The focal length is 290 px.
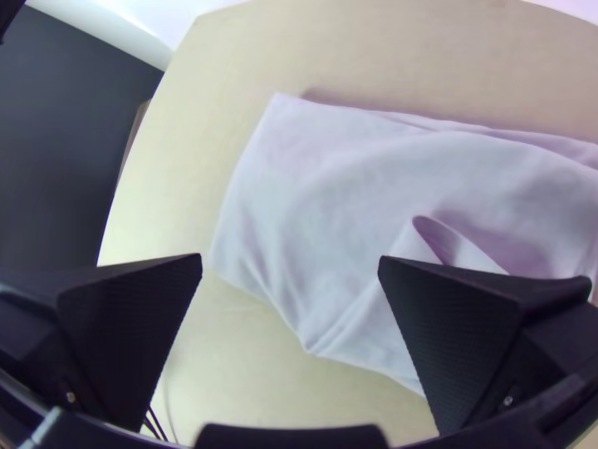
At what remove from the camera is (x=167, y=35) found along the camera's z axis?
66.6 cm

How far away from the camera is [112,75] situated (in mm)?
1056

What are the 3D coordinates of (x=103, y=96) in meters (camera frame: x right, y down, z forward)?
(-0.972, -0.601, 1.063)

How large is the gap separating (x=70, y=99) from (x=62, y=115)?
89 mm

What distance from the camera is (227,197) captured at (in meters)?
0.25

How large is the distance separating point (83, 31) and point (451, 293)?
1634 mm

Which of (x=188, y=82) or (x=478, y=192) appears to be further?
(x=188, y=82)

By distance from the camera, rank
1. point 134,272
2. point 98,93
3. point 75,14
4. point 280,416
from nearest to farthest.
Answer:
point 134,272 → point 280,416 → point 75,14 → point 98,93

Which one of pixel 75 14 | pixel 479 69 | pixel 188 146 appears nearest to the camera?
pixel 479 69

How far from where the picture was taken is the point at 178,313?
0.09 m

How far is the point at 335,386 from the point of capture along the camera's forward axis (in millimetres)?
217

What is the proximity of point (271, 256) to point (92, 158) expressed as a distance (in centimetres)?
137.5

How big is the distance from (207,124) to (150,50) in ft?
3.15

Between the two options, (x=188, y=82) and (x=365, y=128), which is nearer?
(x=365, y=128)

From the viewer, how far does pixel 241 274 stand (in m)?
0.24

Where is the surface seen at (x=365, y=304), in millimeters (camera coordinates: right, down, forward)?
(44, 54, 180)

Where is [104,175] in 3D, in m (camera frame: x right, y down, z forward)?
(-0.981, -0.217, 1.183)

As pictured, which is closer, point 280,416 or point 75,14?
point 280,416

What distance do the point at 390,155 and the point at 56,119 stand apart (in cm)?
147.8

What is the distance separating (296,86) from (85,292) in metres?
0.29

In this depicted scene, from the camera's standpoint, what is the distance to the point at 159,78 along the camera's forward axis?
1237 millimetres

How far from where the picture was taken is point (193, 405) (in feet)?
1.04

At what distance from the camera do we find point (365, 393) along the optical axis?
201 millimetres
